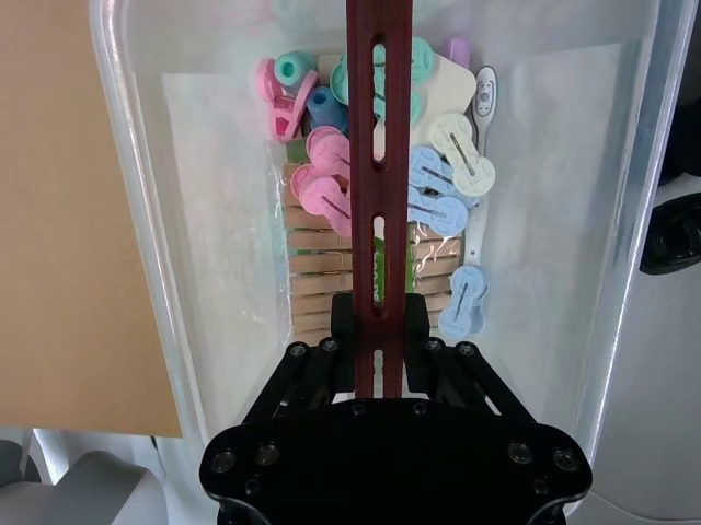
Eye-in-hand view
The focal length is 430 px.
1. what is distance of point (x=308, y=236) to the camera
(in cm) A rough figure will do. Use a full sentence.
Looking through the camera, point (x=308, y=236) is about 29 centimetres away.
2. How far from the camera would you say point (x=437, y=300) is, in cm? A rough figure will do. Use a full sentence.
Point (x=437, y=300) is at a depth of 32 centimetres.
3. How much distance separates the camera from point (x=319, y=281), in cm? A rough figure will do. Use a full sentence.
Relative to the camera, point (x=319, y=281) sits at a depth of 30 centimetres.
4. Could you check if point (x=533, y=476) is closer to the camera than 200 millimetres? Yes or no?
Yes.
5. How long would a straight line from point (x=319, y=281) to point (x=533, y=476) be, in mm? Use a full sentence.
The vector from point (x=319, y=281) to point (x=533, y=476) has a length of 208 millimetres.
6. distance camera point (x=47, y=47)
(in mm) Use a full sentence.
From the viewpoint of this photo, point (x=47, y=47) is 327 millimetres away.
